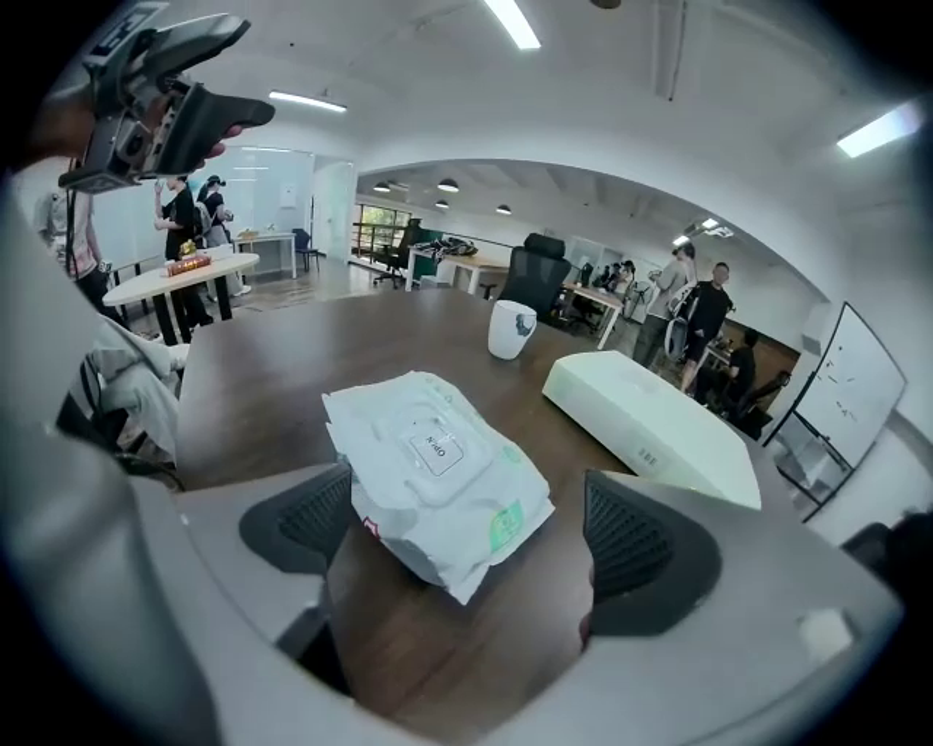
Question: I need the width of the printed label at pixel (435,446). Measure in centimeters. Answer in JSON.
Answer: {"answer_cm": 2.8}

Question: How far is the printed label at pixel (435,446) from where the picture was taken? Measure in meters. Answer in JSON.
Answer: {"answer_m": 0.164}

